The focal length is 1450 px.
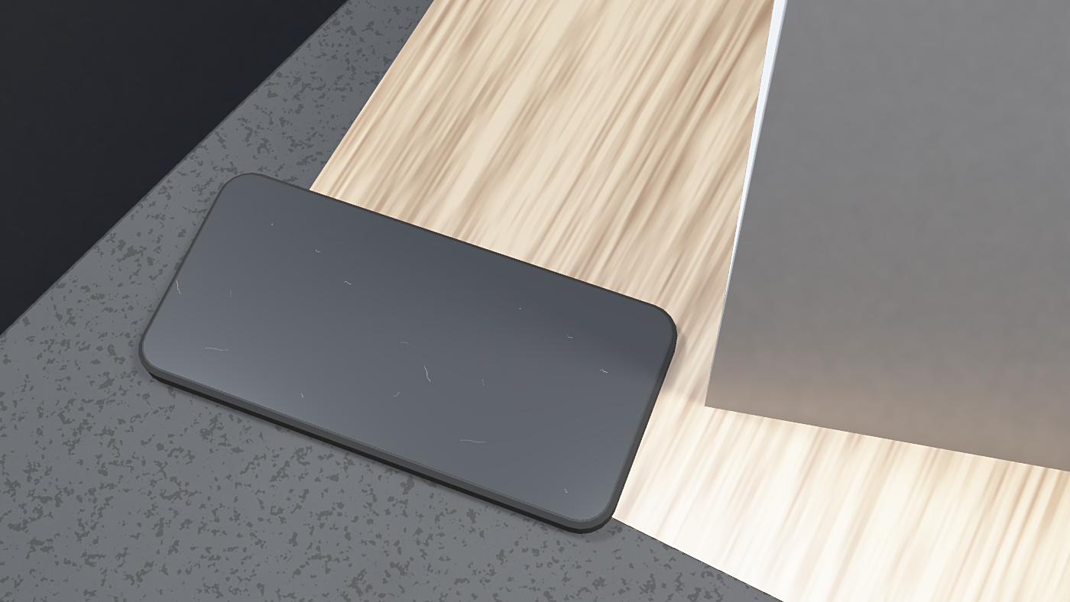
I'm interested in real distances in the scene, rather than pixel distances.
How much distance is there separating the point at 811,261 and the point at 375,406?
0.144 meters

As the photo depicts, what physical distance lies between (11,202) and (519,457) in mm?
700

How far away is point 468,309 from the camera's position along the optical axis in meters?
0.424

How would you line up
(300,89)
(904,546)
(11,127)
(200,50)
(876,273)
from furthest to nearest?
(200,50), (11,127), (300,89), (904,546), (876,273)

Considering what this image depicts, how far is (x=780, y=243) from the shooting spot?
0.319 m

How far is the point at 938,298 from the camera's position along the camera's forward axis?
0.328 m

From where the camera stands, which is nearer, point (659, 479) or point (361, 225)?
point (659, 479)

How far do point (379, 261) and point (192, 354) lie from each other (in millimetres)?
61

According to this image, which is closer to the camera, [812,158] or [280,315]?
[812,158]

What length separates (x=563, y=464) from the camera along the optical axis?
40.4cm

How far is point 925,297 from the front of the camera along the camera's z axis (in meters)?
0.329

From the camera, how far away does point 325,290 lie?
0.429m

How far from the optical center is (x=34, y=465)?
41.9 cm

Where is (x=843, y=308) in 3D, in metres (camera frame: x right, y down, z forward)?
(0.073, 0.002, 0.342)

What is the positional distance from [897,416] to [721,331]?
0.063 meters

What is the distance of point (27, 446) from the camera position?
1.382 feet

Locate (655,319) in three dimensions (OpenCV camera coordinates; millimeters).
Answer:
(35, 5, 421)
